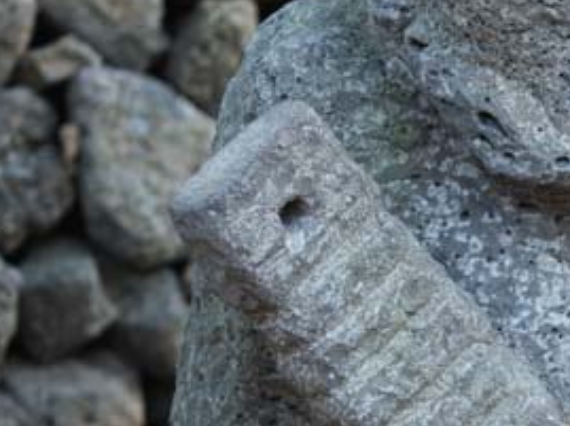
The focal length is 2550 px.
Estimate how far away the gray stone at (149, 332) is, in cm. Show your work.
Edge pixels: (165, 269), (159, 381)
Real size ≈ 20.8 cm
Apparent size = √((165 - 159)² + (381 - 269)²) = 112 px
Distance = focal length × real size / apparent size = 2550 × 20.8 / 112 = 473.6 cm
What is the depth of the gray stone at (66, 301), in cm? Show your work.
Edge pixels: (61, 238), (61, 360)
Real size ≈ 22.0 cm
Apparent size = 360 - 238 = 122 px
Distance = focal length × real size / apparent size = 2550 × 22.0 / 122 = 459.8 cm
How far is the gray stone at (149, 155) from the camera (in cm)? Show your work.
Edge pixels: (140, 74), (140, 270)
Real size ≈ 35.6 cm
Apparent size = 270 - 74 = 196 px
Distance = focal length × real size / apparent size = 2550 × 35.6 / 196 = 463.2 cm
